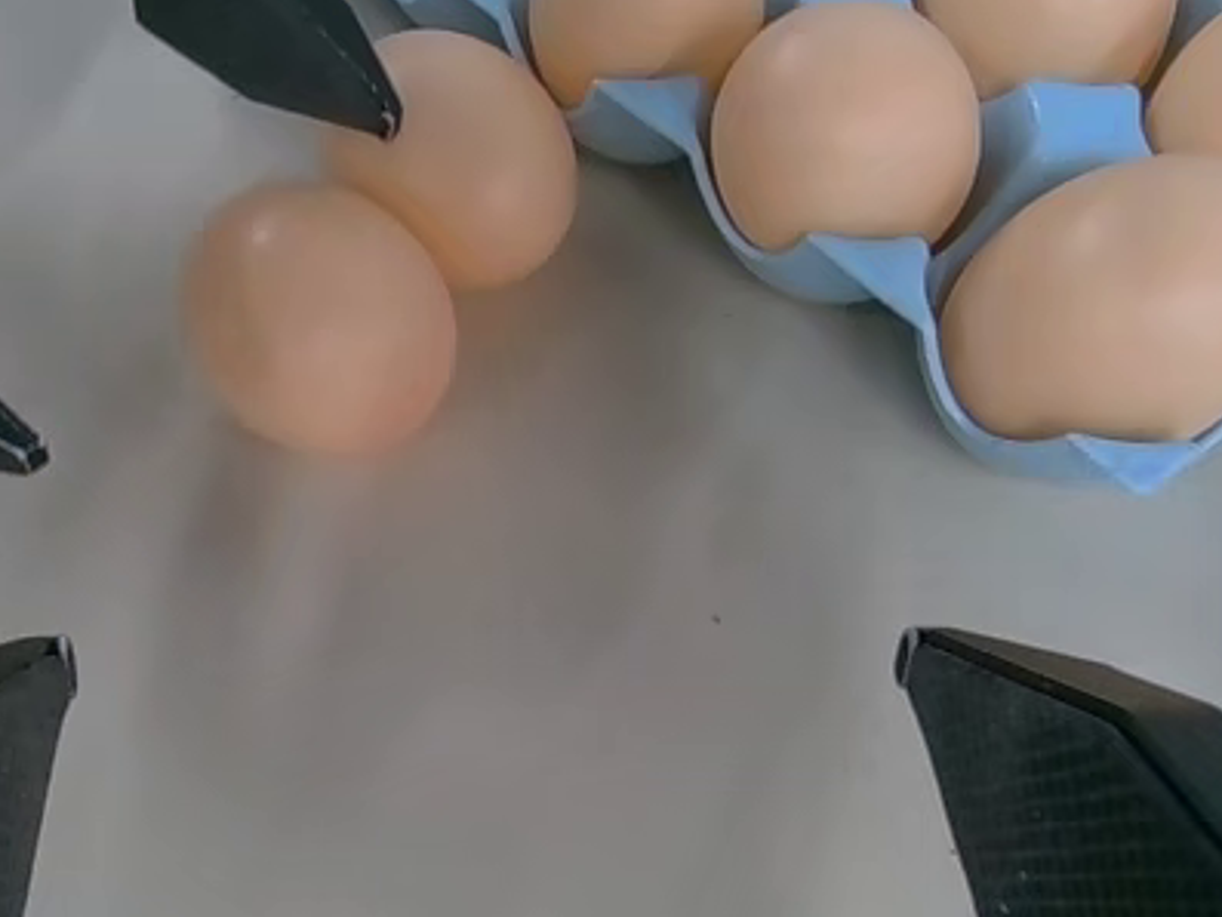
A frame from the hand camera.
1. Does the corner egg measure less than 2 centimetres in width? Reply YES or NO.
NO
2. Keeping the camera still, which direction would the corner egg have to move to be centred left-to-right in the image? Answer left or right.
left
